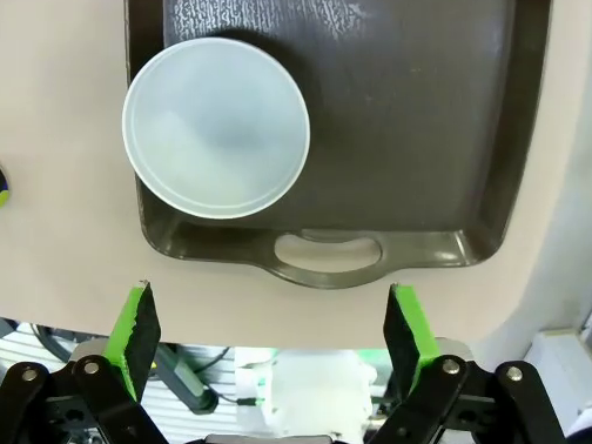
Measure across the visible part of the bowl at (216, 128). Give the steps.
True span ≈ 11.5 cm
Opposite edges: (122, 128), (309, 128)
Apparent span = 309 − 122 = 187 px
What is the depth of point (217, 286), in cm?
37.2
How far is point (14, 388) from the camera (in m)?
0.08
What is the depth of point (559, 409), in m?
1.35
